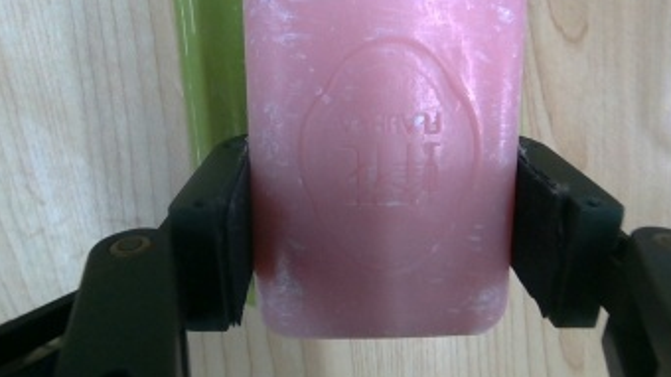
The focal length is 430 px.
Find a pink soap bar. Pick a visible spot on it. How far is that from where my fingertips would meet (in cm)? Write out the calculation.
Where the fingertips would meet: at (386, 176), depth: about 11.2 cm
Pink soap bar: at (385, 26), depth: about 6.4 cm
Ahead = object depth - fingertip depth = 6.4 - 11.2 = -4.8 cm
Right of the fingertips: about -0.4 cm
Down from the fingertips: about -2.5 cm
Straight-line distance = sqrt(ahead^2 + right^2 + down^2) = sqrt((-4.8)^2 + (-0.4)^2 + (-2.5)^2) = 5.4 cm
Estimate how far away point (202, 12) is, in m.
0.109
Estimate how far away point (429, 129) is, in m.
0.068
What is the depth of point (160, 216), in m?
0.149
